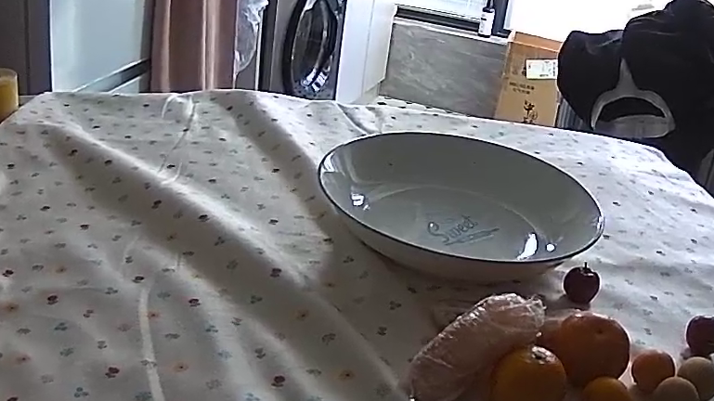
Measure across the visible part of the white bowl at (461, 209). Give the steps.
Actual span ~ 19.7 cm
Edge pixels: (319, 180), (599, 236)
Apparent span = sqrt((599 - 319)**2 + (236 - 180)**2) = 286 px
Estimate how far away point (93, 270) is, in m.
0.387
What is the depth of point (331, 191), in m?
0.459
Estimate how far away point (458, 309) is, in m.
0.416
